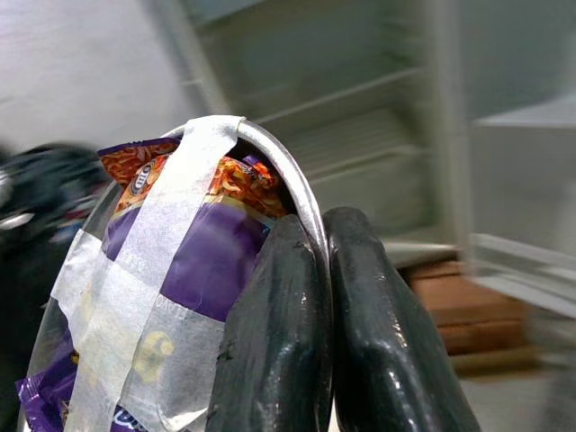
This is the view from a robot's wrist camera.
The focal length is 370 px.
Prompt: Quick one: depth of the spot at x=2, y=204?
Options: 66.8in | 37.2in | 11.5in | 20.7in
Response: 37.2in

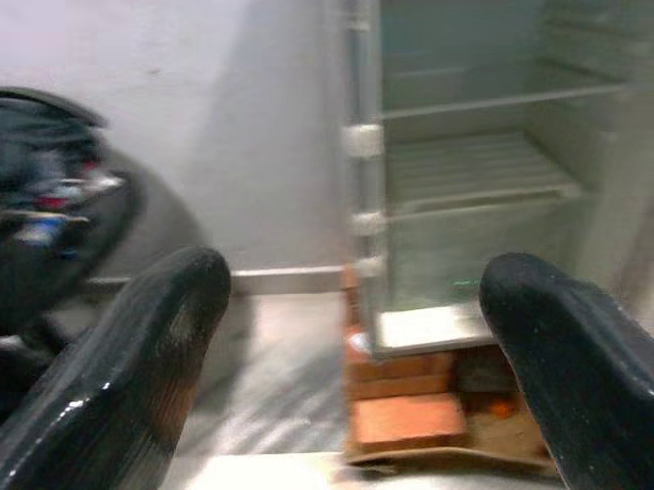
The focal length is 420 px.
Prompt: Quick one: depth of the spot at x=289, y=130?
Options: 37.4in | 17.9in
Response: 37.4in

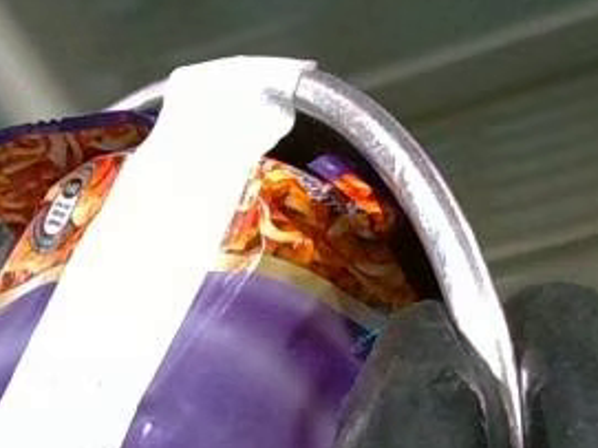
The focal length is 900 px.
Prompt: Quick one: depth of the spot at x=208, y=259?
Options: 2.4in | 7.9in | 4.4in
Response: 4.4in

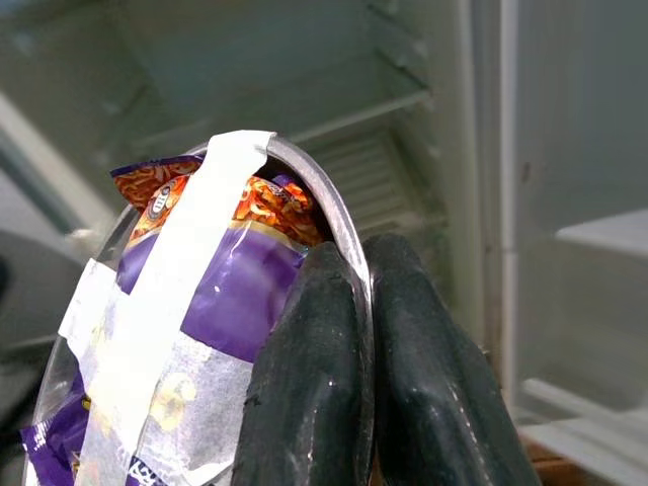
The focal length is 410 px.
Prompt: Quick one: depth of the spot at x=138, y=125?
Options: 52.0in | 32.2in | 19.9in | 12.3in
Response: 19.9in

